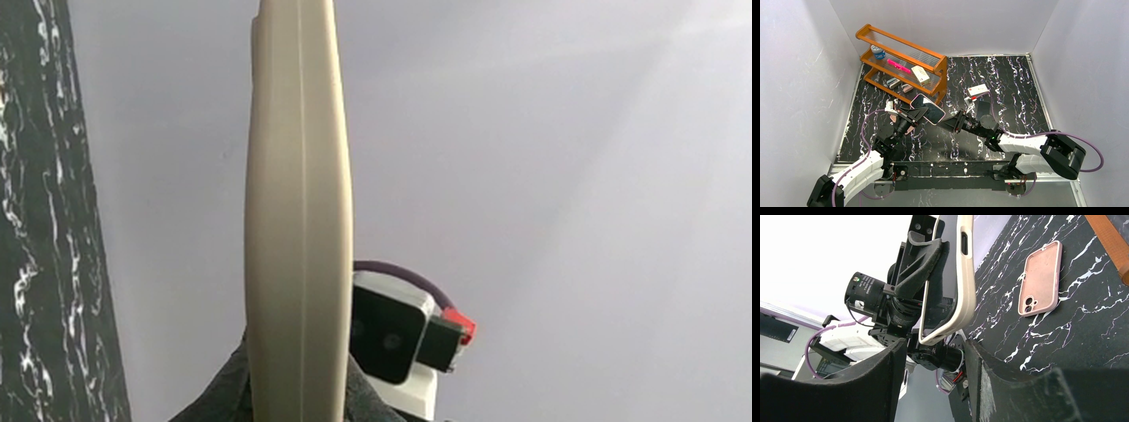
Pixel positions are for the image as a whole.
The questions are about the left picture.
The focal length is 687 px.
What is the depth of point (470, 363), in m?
0.80
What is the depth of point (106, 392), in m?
0.71
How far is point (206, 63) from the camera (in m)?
0.85
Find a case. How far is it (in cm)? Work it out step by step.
Location: (298, 212)
Endpoints: (248, 320), (350, 320)
Size in pixels = 350 - 248 = 102 px
Physical size ≈ 1.2 cm
Distance = focal length · physical size / size in pixels = 687 · 1.2 / 102 = 8.1 cm
